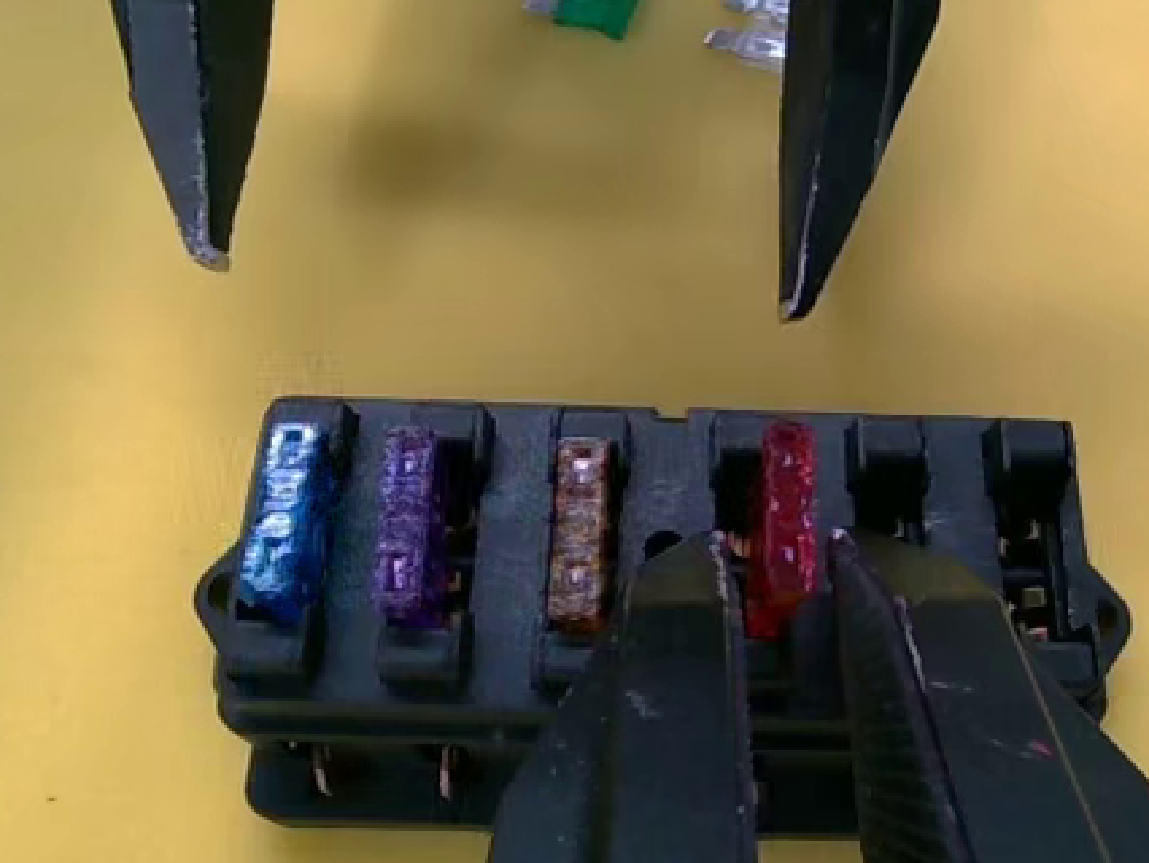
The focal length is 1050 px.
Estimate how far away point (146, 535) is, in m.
0.14
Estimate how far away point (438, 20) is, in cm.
17.5
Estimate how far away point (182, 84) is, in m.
0.12
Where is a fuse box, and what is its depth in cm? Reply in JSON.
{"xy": [667, 467], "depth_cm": 11.8}
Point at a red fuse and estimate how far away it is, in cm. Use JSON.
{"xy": [780, 529], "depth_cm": 10.8}
